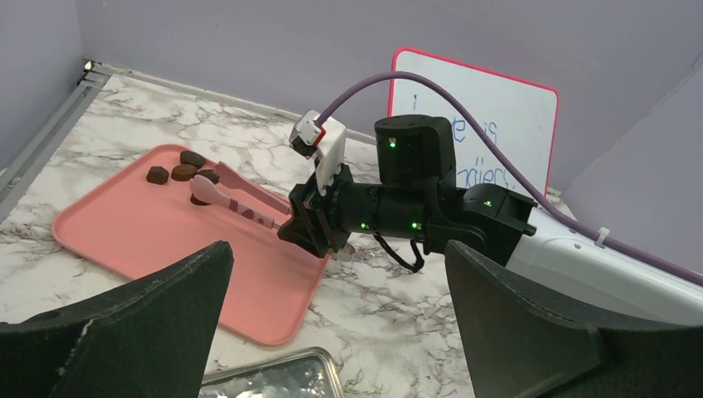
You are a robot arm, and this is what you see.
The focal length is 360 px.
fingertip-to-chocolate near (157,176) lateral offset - 10.4 inches left
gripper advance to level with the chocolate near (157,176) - 10.5 inches
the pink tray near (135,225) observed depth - 17.6 inches
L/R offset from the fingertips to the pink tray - 10.5 inches left
